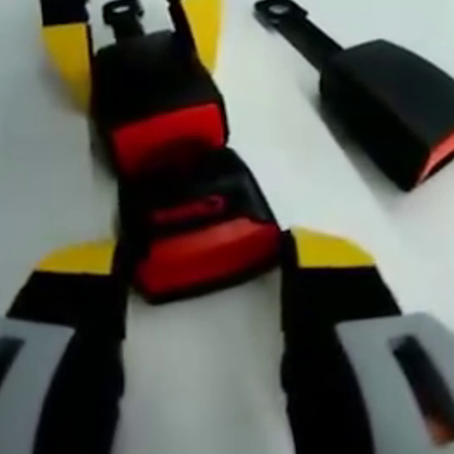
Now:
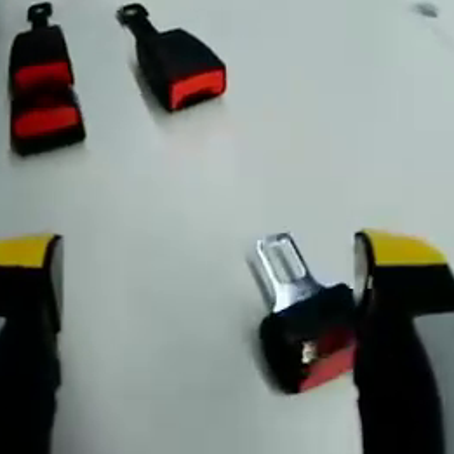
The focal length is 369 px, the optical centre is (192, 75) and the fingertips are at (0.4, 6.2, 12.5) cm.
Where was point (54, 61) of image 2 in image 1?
[194, 103]
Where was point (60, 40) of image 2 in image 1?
[192, 64]
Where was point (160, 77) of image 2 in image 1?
[394, 133]
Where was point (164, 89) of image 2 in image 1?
[407, 152]
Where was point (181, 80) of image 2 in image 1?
[440, 142]
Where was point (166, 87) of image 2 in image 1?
[416, 152]
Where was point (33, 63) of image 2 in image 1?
[156, 108]
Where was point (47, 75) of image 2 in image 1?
[187, 129]
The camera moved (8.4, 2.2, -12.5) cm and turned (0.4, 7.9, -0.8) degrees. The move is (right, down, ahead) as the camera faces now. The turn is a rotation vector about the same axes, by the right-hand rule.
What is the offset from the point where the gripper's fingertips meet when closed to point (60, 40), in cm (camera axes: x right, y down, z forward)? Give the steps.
Match in image 1: (192, 64)
Lens distortion: too large to triangulate
Estimated depth ≈ 28.2 cm
Right of the camera ≈ -10.6 cm
Down from the camera ≈ -2.8 cm
From the fingertips = (right, down, depth) - fingertips = (-10.6, -2.8, 28.2) - (0.4, 6.2, 12.5) = (-11.0, -9.0, 15.7) cm
Between the fingers? no
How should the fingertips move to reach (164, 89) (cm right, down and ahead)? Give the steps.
Match in image 1: (407, 152)
Lens distortion: too large to triangulate
Estimated depth ≈ 25.5 cm
Right of the camera = (x - centre x) · depth / focal length = (164 - 192) · 25.5 / 369 = -1.9 cm
Down from the camera = (y - centre y) · depth / focal length = (89 - 75) · 25.5 / 369 = 1.0 cm
From the fingertips = (right, down, depth) - fingertips = (-1.9, 1.0, 25.5) - (0.4, 6.2, 12.5) = (-2.3, -5.2, 13.0) cm
Between the fingers? no
